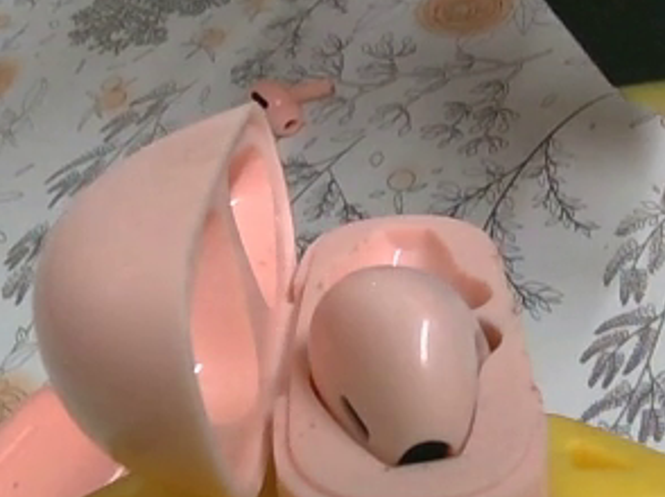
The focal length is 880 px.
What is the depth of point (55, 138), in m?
0.33
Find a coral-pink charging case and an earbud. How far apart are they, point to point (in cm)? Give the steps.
Coral-pink charging case: at (175, 301), depth: about 5.6 cm
Earbud: at (396, 339), depth: about 6.2 cm
Difference across the image: about 1.5 cm
Depth difference = 6.2 - 5.6 = 0.6 cm
Distance = sqrt(difference across the image^2 + depth difference^2) = sqrt(1.5^2 + 0.6^2) = 1.6 cm
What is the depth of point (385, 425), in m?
0.06
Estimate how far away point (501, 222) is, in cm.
26.4
